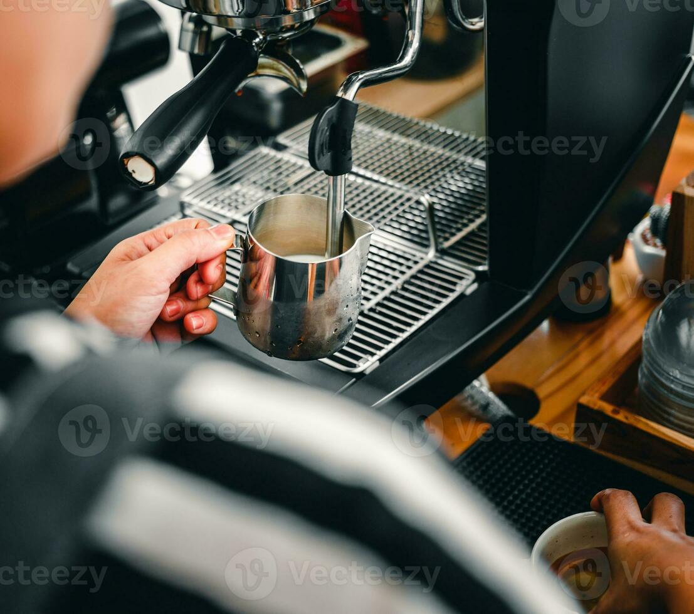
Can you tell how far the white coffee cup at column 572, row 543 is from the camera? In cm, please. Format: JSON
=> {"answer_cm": 93.1}
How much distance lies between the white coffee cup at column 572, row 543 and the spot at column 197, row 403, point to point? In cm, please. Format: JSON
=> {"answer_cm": 38.3}
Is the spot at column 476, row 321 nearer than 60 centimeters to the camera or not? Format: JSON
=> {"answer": false}
